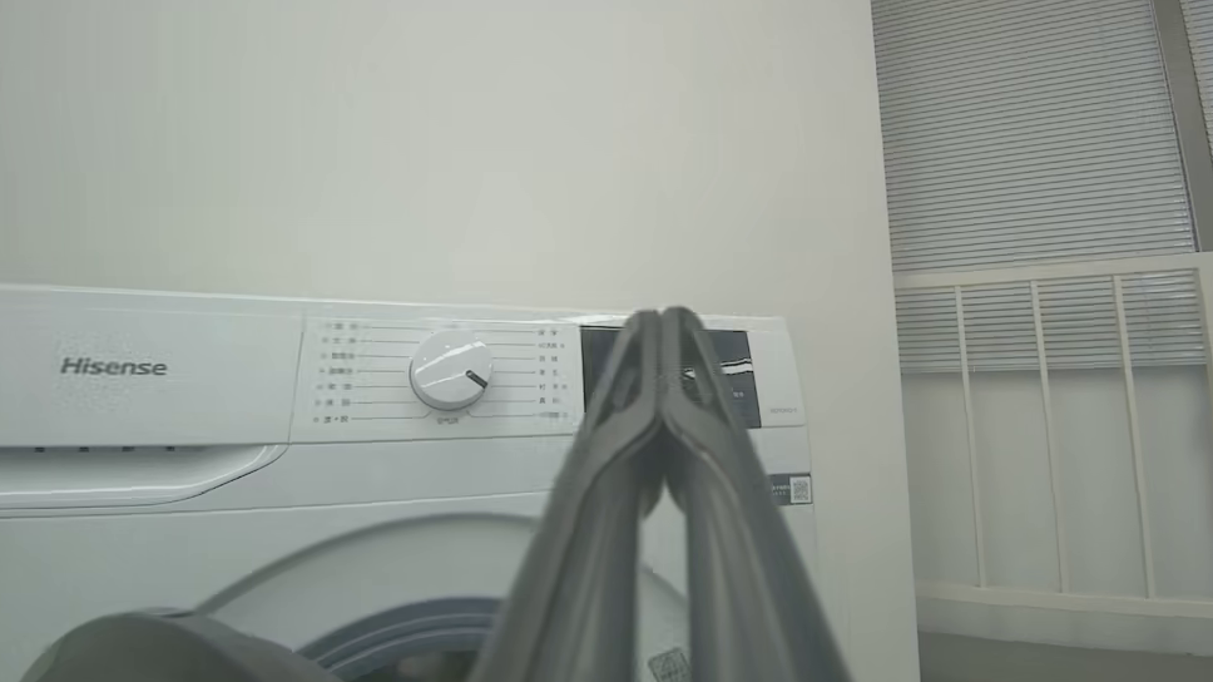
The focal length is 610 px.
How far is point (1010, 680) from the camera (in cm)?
144.9
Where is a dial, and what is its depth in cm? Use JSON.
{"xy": [447, 369], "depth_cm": 43.2}
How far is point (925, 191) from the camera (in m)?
1.524
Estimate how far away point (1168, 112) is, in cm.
132.9
